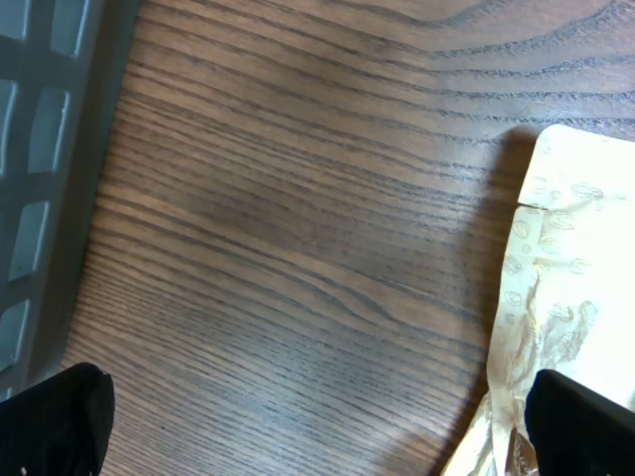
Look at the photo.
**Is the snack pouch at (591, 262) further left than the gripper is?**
No.

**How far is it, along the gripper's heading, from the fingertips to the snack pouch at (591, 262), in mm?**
39

